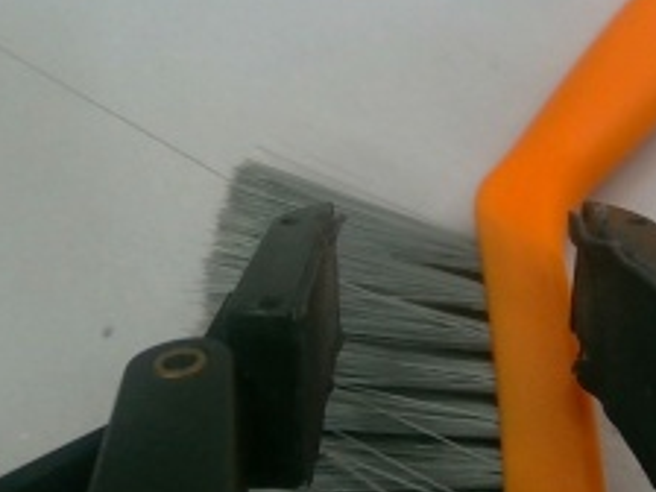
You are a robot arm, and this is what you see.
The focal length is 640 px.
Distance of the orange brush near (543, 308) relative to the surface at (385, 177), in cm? 6.0 centimeters
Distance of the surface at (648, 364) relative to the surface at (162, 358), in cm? 5.6 centimeters
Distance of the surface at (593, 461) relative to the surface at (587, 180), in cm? 5.3 centimeters
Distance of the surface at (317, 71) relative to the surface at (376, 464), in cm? 10.6 centimeters
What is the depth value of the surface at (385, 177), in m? 0.154 meters
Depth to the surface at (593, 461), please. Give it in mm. 112 millimeters
